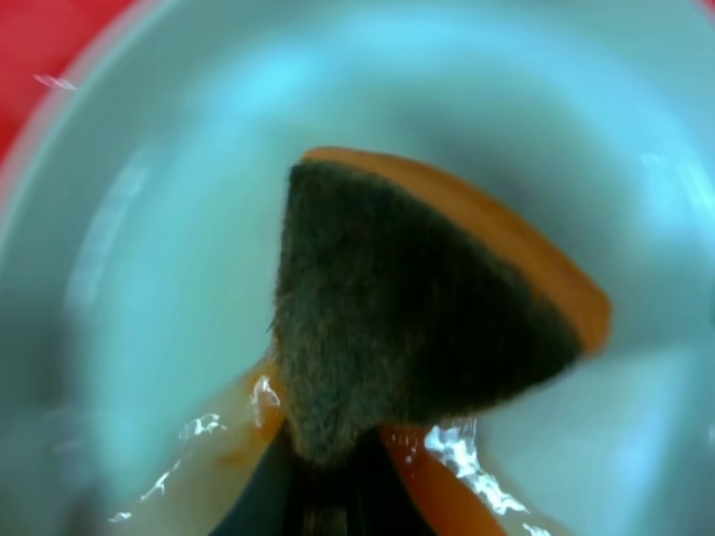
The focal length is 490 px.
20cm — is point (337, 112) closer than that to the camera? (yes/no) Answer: Yes.
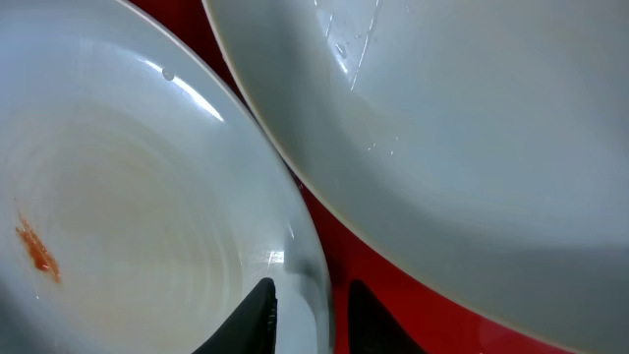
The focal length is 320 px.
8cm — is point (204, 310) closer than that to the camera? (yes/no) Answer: No.
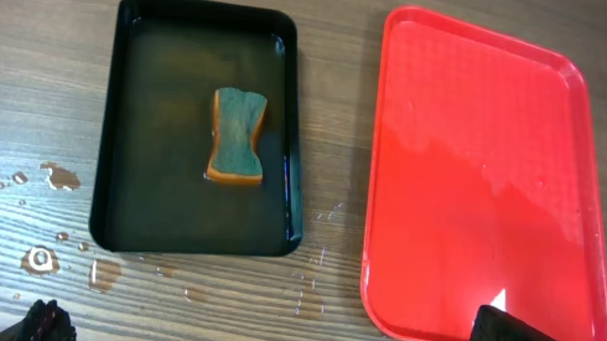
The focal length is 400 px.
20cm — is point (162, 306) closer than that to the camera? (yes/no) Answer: No.
